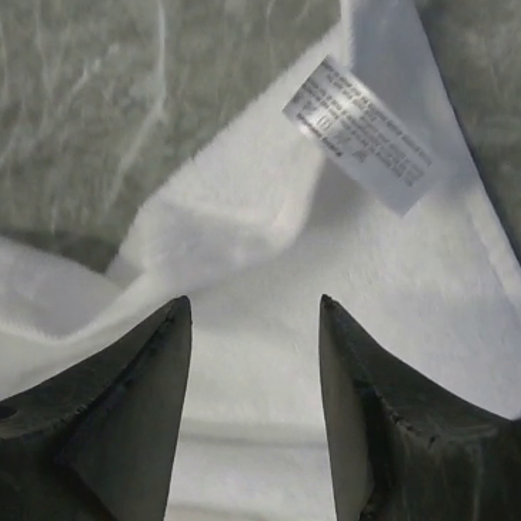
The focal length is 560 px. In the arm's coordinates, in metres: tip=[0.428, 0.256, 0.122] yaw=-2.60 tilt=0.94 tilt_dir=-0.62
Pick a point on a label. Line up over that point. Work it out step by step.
Label: pixel (333, 109)
Going straight down, the gripper lands at: (381, 279)
Offset right in the picture ≈ -0.006 m
Offset up in the picture ≈ 0.067 m
Picture right, in the arm's axes = (cos(yaw), sin(yaw)) = (cos(-2.60), sin(-2.60)) = (-0.857, -0.516)
Picture up, in the arm's axes = (-sin(yaw), cos(yaw)) = (0.516, -0.857)
Move = offset right · picture right + offset up · picture up = -0.006 · (-0.857, -0.516) + 0.067 · (0.516, -0.857) = (0.040, -0.054) m
New position = tip + move = (0.428, 0.256) + (0.040, -0.054) = (0.468, 0.202) m
Distance to move = √(0.040² + (-0.054)²) = 0.067 m
Already lined up (within 0.02 m)? 0.067 ≥ 0.02, so no
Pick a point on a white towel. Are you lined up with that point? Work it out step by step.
White towel: pixel (259, 227)
Going straight down, the gripper lands at: (381, 279)
Offset right in the picture ≈ -0.047 m
Offset up in the picture ≈ 0.023 m
Picture right, in the arm's axes = (cos(yaw), sin(yaw)) = (cos(-2.60), sin(-2.60)) = (-0.857, -0.516)
Picture up, in the arm's axes = (-sin(yaw), cos(yaw)) = (0.516, -0.857)
Move = offset right · picture right + offset up · picture up = -0.047 · (-0.857, -0.516) + 0.023 · (0.516, -0.857) = (0.052, 0.005) m
New position = tip + move = (0.428, 0.256) + (0.052, 0.005) = (0.480, 0.261) m
Distance to move = √(0.052² + 0.005²) = 0.052 m
Lined up (within 0.02 m)? 0.052 ≥ 0.02, so no
